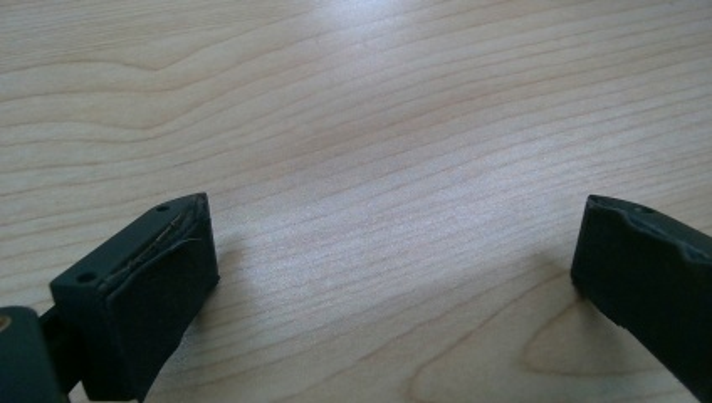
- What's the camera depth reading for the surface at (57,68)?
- 0.126 meters
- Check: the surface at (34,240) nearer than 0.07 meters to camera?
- no
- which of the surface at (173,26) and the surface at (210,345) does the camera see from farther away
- the surface at (173,26)
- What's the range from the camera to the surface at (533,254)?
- 0.099 meters
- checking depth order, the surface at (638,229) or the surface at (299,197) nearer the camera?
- the surface at (638,229)
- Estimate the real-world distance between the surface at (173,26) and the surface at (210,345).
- 0.114 meters
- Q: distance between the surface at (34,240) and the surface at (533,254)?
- 0.137 meters
